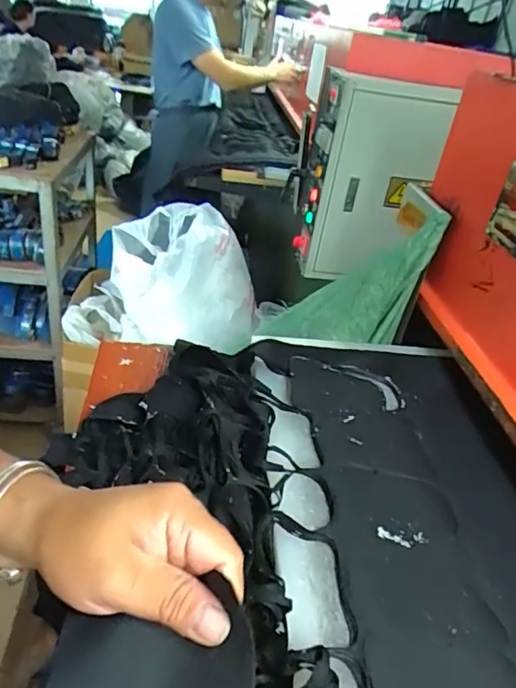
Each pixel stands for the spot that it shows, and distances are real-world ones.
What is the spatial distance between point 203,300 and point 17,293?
60.7 centimetres

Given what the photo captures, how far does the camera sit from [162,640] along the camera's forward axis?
0.775ft

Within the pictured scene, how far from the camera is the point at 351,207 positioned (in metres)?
1.245

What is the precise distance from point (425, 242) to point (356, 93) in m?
0.465

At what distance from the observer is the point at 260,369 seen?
0.713 m

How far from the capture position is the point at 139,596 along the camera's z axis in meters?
0.233

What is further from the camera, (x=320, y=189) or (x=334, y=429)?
(x=320, y=189)

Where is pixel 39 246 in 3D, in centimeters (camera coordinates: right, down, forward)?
(-61.2, -27.2, 140.5)

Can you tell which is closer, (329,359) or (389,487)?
(389,487)

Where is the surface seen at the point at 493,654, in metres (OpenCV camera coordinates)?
(0.199, 0.263, 0.424)

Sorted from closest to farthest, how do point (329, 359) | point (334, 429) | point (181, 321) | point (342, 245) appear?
point (334, 429), point (329, 359), point (342, 245), point (181, 321)

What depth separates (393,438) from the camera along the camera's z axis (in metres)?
0.631

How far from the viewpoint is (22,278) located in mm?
1430

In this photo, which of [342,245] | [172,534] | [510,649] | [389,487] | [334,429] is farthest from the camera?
[342,245]

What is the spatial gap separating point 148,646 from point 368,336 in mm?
667

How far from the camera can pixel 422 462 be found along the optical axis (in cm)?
59.6

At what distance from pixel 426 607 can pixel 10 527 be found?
1.205 ft

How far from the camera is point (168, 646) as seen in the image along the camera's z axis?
23.5cm

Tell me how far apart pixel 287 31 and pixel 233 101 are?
1.020ft

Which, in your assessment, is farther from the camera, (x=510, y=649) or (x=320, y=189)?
(x=320, y=189)

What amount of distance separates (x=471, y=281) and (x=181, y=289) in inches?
31.64

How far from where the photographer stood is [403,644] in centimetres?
42.3

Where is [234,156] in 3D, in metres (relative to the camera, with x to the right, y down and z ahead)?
(-0.072, -0.581, 1.551)
